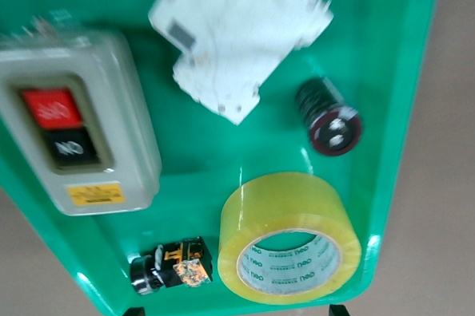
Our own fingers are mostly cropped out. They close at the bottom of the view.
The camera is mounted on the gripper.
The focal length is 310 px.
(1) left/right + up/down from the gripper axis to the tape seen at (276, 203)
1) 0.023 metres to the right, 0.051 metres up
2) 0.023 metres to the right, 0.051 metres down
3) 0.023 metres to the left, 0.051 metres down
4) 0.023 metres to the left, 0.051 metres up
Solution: 1)
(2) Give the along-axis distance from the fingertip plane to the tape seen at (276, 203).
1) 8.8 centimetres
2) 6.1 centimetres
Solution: 2)
